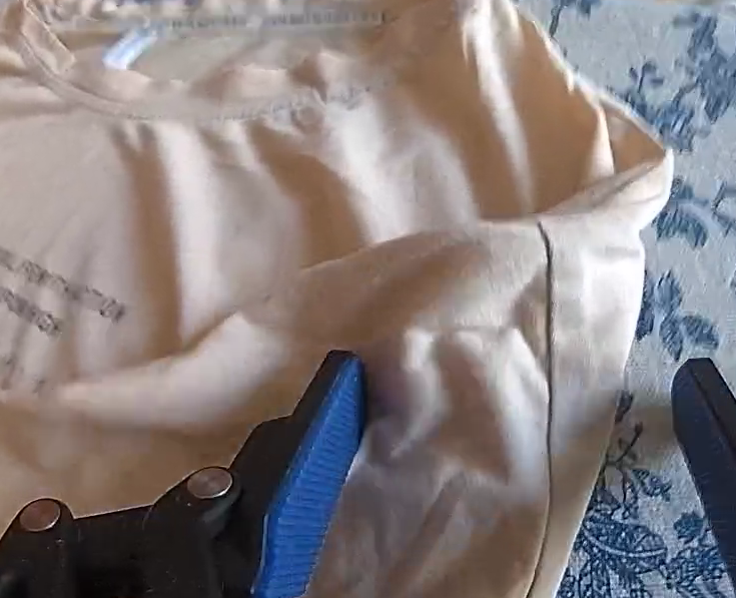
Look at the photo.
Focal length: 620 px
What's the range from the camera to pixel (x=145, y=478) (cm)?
From where the picture was taken, pixel (x=145, y=478) is about 12.9 centimeters away.
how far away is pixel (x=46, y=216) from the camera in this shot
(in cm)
The range from the camera to pixel (x=46, y=216) is 18.8 centimeters.
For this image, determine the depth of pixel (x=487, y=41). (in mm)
Pixel (x=487, y=41) appears at a camera distance of 163 millimeters.
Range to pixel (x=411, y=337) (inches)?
Pixel (x=411, y=337) appears at a camera distance of 4.4 inches.
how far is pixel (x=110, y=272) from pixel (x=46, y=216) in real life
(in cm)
Measured in 3D, the distance from pixel (x=46, y=216) to pixel (x=110, y=272) is 4.5 centimeters.
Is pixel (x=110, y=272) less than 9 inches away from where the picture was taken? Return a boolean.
true
